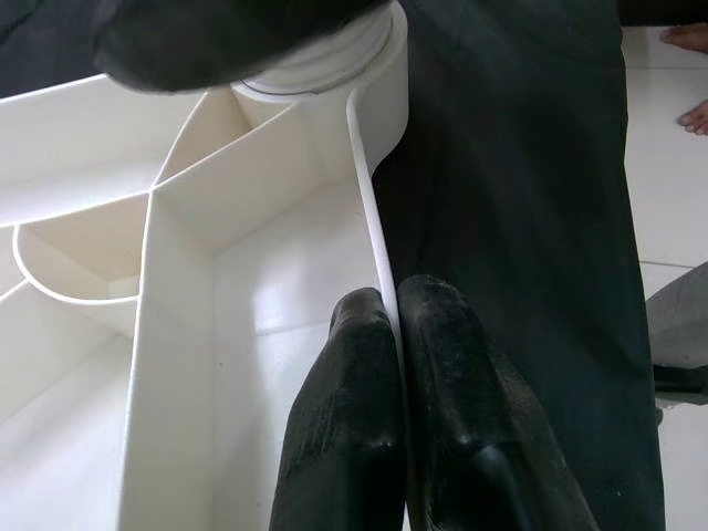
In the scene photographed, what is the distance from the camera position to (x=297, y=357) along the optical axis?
155 millimetres

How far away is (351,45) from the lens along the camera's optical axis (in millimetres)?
151

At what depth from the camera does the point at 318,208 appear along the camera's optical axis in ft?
0.61

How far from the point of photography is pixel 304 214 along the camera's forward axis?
18.6 cm

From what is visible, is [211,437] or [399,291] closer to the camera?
[399,291]

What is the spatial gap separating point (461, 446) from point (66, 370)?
0.20 m

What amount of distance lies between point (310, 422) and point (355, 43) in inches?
5.16

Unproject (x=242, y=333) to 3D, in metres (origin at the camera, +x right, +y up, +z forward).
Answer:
(-0.043, -0.025, 0.164)

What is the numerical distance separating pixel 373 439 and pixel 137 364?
9.5 centimetres

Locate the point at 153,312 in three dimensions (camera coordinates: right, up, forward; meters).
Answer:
(-0.065, -0.015, 0.142)

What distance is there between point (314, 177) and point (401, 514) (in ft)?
0.47

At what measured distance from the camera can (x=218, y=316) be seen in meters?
0.17

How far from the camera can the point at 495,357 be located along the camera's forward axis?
0.214ft

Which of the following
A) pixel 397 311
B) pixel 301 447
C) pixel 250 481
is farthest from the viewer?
pixel 250 481

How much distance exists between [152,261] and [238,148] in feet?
0.17

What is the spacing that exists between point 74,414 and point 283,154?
13.5 cm

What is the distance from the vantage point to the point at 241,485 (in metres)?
0.14

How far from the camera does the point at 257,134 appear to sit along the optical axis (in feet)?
0.54

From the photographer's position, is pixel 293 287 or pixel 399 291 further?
pixel 293 287

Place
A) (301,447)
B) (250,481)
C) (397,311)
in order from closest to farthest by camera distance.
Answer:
(301,447)
(397,311)
(250,481)

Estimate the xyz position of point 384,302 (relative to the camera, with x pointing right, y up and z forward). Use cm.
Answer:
(0.5, -0.7, 8.8)

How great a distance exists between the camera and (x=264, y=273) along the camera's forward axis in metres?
0.18

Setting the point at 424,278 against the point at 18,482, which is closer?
the point at 424,278
